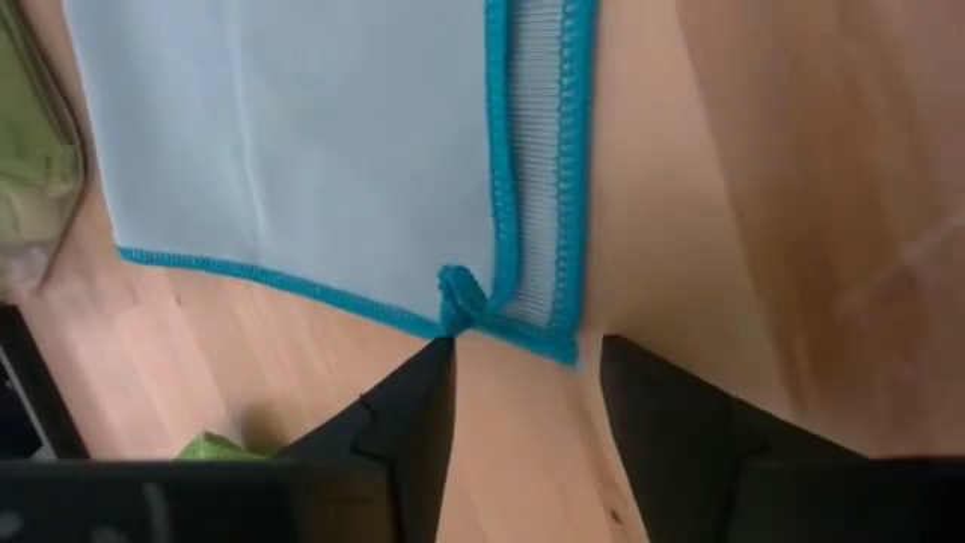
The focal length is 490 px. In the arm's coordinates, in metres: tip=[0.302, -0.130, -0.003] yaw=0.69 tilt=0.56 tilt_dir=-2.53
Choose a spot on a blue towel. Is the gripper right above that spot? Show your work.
Blue towel: at (340, 138)
Spot straight below the gripper: (536, 356)
Offset right in the picture ≈ -0.062 m
Offset up in the picture ≈ 0.047 m
Picture right, in the arm's axes = (cos(yaw), sin(yaw)) = (cos(0.69), sin(0.69)) = (0.771, 0.637)
Picture up, in the arm's axes = (-sin(yaw), cos(yaw)) = (-0.637, 0.771)
Move = offset right × picture right + offset up × picture up = -0.062 × (0.771, 0.637) + 0.047 × (-0.637, 0.771) = (-0.078, -0.003) m
Goal = tip + move = (0.302, -0.130) + (-0.078, -0.003) = (0.224, -0.133) m
Length of the move = √((-0.078)² + (-0.003)²) = 0.078 m
Lined up (within 0.02 m)? 0.078 ≥ 0.02, so no
